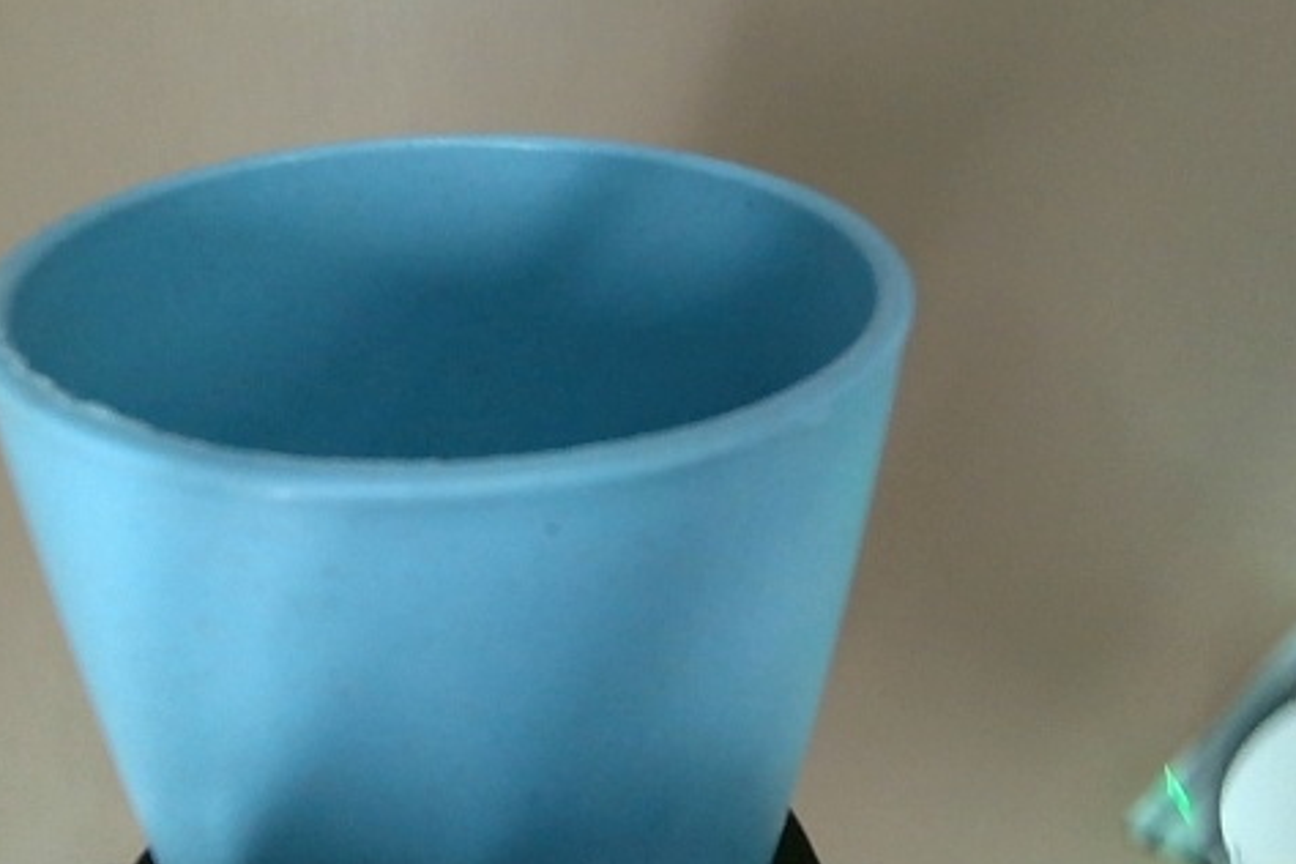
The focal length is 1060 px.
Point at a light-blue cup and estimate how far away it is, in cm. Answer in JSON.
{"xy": [520, 663], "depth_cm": 7.5}
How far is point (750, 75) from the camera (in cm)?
45.1
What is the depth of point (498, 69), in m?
0.451
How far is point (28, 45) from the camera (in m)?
0.450
